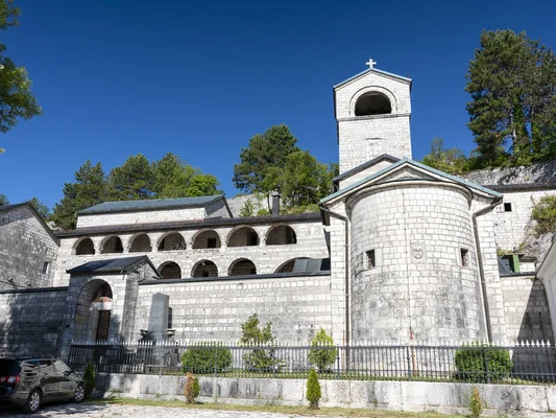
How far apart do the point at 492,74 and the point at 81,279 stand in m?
33.9

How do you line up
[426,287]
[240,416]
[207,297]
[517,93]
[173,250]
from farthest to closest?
[517,93], [173,250], [207,297], [426,287], [240,416]

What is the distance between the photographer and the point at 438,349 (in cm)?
1038

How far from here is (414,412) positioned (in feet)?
30.5

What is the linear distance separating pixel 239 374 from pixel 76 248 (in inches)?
907

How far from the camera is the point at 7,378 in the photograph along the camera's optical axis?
882 centimetres

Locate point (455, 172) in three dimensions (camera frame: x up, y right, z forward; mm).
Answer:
(2853, 14055, 35426)

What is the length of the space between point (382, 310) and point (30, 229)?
22769mm

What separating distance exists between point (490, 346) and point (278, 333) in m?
7.22

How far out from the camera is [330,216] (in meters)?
16.1

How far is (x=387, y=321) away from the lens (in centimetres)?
1275

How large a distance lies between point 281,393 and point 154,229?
818 inches

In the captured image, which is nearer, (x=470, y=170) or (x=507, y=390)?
(x=507, y=390)

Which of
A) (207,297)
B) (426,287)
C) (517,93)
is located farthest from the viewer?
(517,93)

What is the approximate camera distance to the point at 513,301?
14.6 m

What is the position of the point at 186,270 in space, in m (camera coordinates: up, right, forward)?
(-3.90, -5.87, 28.11)

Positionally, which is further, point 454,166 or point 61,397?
point 454,166

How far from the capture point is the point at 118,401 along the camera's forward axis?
11.0 metres

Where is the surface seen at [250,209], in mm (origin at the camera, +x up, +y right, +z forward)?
(-51, -2532, 41043)

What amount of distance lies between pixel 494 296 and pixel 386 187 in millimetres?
4731

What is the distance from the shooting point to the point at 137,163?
55478 millimetres

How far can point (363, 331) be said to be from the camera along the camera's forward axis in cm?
1326

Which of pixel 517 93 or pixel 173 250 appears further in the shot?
pixel 517 93
